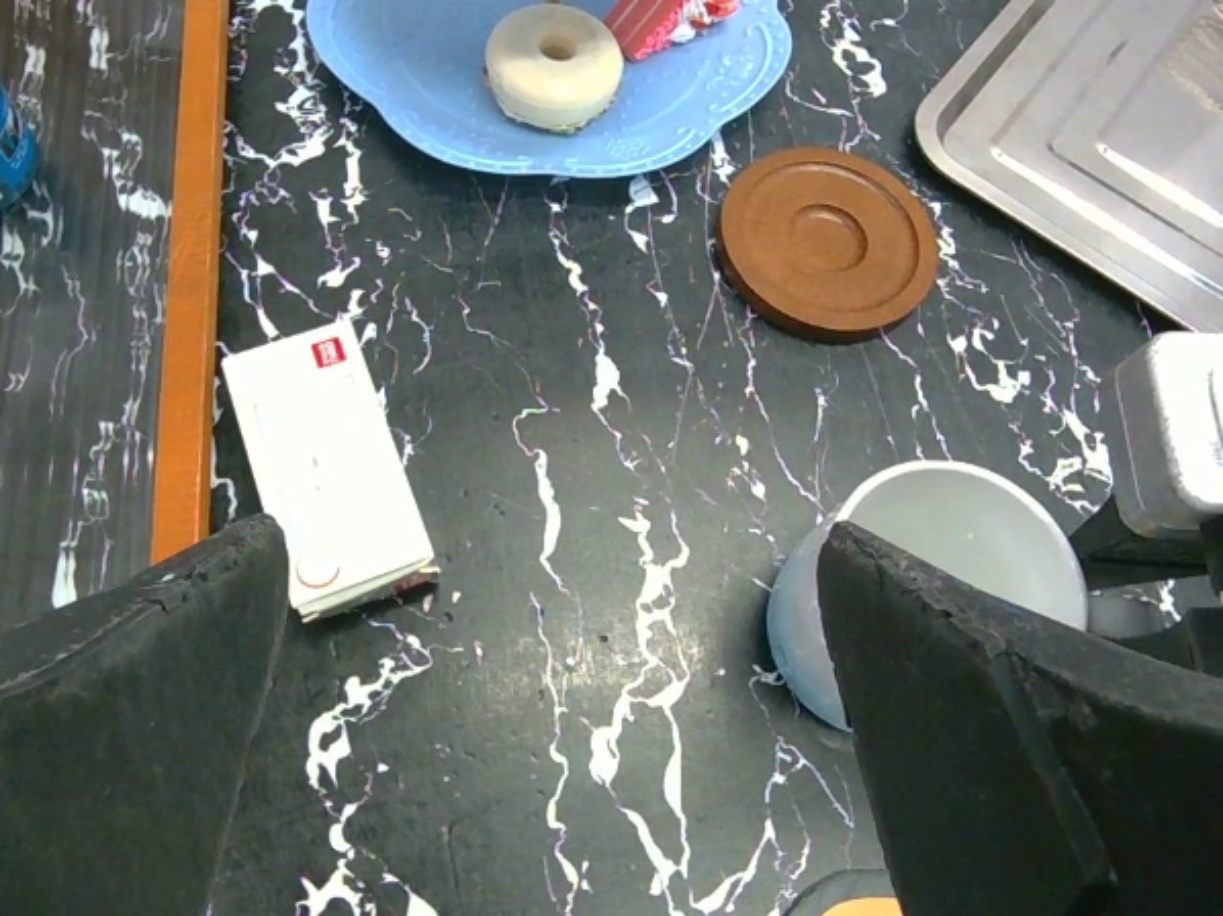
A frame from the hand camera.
Since the small white box at 318,444 won't move, the white donut must go to the left in the image to meet it.
Toward the small white box at 318,444, the white donut must move in the image in this vertical direction: down.
